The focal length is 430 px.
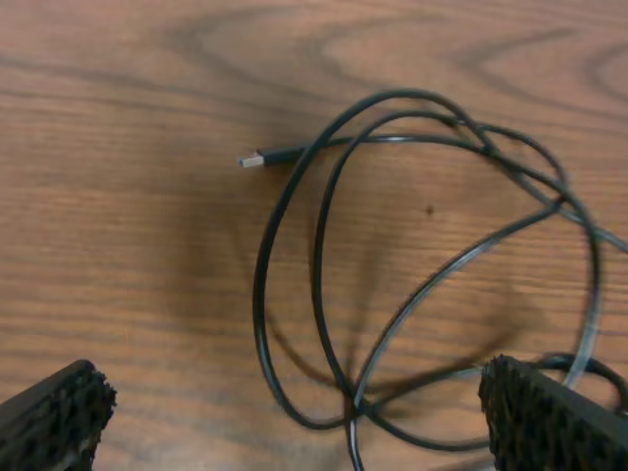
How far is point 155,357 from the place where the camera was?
0.215 m

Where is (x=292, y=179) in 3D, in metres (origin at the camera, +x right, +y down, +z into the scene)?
(-0.013, -0.033, 0.255)

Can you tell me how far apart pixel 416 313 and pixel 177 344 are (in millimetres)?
132

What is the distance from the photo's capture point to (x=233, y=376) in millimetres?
218

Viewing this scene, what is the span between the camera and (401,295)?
0.800 ft

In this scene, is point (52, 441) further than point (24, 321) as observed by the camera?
No

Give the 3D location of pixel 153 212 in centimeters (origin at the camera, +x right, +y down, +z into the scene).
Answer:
(-9.1, -1.3, 23.7)

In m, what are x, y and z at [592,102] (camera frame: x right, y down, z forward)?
(0.194, -0.093, 0.303)

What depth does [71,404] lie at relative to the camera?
81 mm

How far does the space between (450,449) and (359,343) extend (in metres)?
0.071

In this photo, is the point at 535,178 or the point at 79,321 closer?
the point at 79,321

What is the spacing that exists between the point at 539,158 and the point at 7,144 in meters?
0.329

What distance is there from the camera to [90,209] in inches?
9.17

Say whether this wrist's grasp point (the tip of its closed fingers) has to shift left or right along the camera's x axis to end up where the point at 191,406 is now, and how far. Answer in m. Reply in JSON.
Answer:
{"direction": "left", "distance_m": 0.056}

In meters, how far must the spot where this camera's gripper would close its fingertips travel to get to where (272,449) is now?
0.138

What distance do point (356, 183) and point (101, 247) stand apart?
0.151 meters

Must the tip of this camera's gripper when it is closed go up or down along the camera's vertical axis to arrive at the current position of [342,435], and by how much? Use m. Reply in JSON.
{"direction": "down", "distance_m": 0.068}

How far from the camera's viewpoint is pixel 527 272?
0.849 feet

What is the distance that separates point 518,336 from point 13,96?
12.99 inches

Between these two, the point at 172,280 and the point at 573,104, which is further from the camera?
the point at 573,104

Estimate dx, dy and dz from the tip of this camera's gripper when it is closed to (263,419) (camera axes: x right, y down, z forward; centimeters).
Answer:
(-2.0, 6.0, 11.9)

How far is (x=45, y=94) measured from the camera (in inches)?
9.80

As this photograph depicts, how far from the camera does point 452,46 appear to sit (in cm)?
30.2

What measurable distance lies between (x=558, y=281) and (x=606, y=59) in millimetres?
179

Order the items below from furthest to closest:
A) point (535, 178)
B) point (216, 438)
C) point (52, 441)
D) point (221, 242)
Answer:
point (535, 178), point (221, 242), point (216, 438), point (52, 441)

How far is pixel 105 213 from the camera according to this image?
233 mm

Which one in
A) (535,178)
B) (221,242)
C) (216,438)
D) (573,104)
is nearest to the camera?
(216,438)
